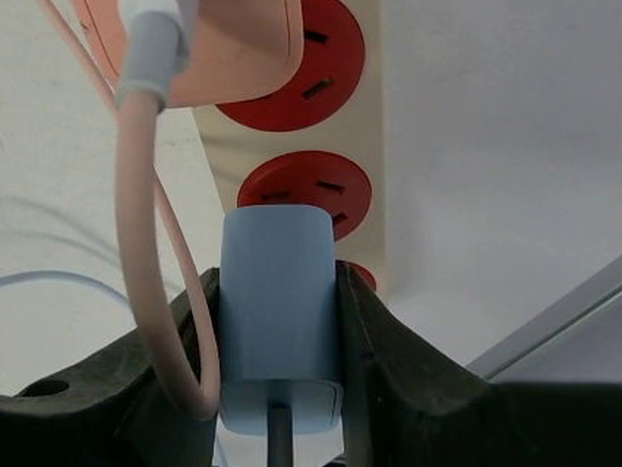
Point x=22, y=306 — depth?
about 22.4 centimetres
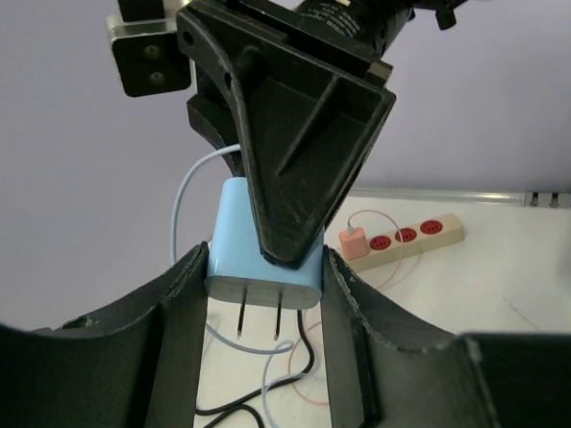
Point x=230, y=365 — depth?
about 58.3 centimetres
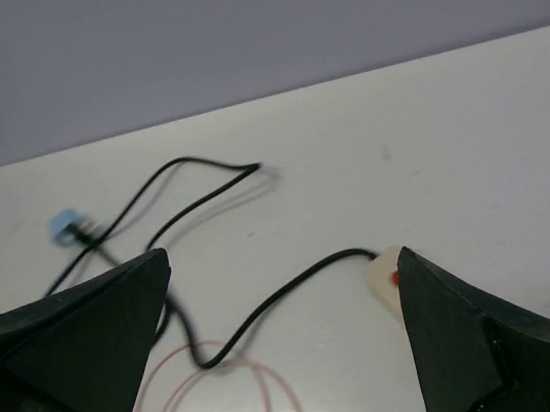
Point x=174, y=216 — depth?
about 50.5 centimetres
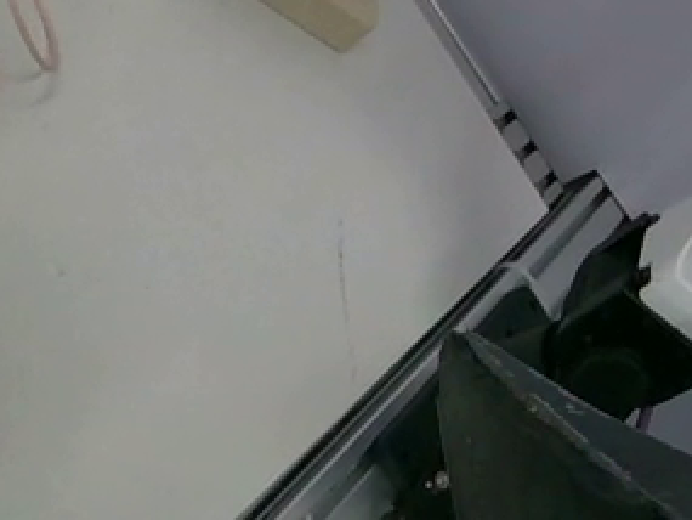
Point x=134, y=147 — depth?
about 47.3 centimetres
